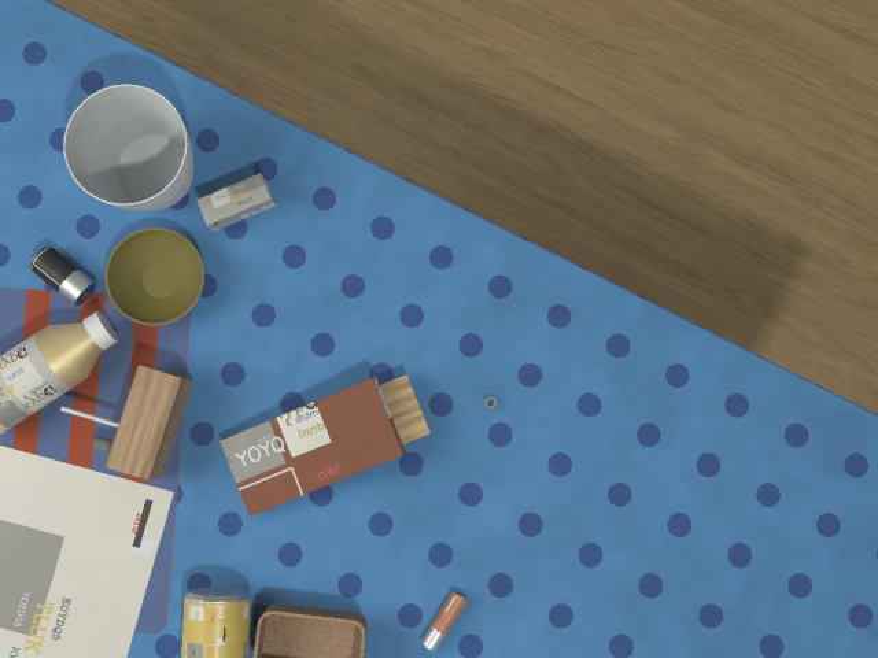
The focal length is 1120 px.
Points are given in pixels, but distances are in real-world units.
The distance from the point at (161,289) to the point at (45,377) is 12.0 centimeters.
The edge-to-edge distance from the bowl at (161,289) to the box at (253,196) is 2.0 centimeters.
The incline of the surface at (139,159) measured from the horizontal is 0 deg.
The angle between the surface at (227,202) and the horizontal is 0 deg.
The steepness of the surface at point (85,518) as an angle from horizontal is 0 deg.
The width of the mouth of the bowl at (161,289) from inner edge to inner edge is 7.8 centimeters.
